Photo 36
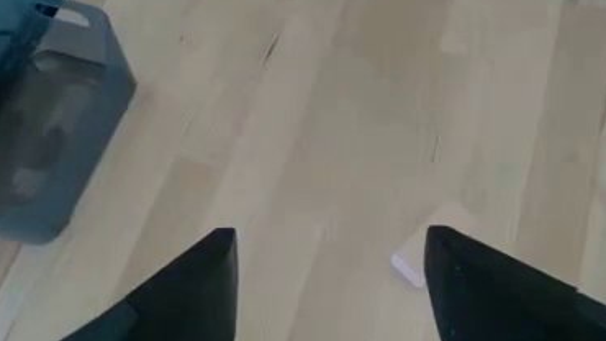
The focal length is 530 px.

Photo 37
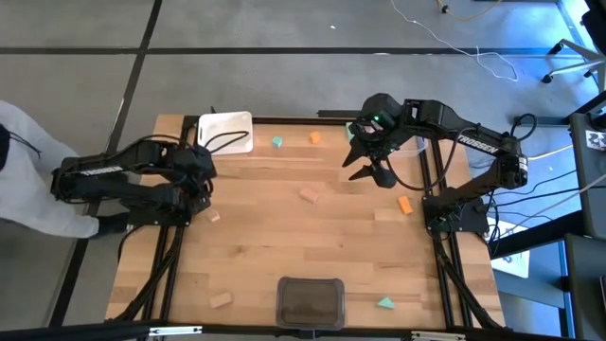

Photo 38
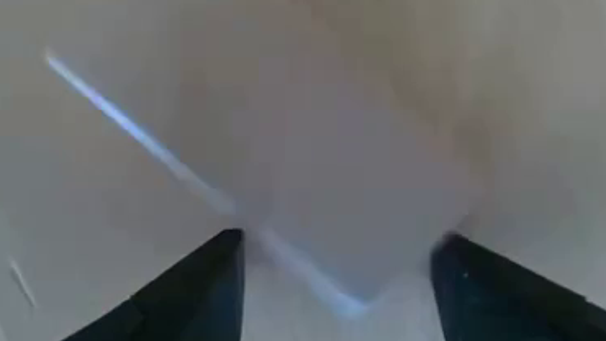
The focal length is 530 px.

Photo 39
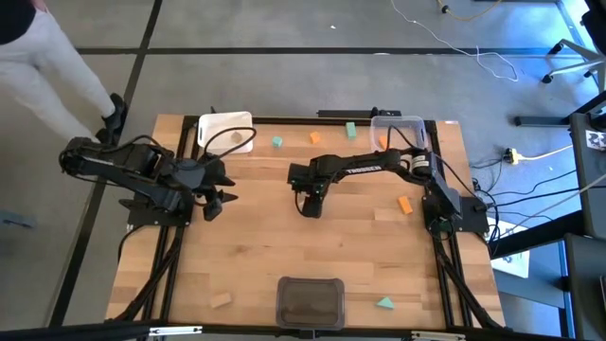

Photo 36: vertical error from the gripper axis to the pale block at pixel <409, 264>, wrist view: 16 cm down
